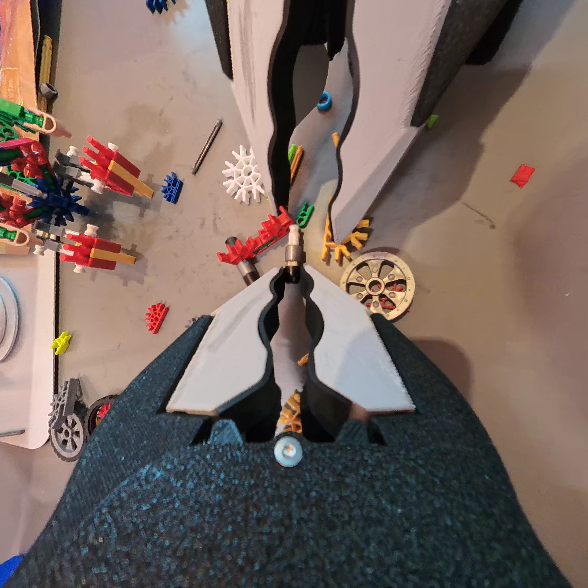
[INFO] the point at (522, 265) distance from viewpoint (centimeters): 12.1
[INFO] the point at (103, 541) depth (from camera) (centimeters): 4.0
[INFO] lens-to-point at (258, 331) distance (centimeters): 8.7
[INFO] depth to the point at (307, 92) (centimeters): 12.2
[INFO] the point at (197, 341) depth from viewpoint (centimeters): 8.3
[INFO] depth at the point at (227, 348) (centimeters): 8.0
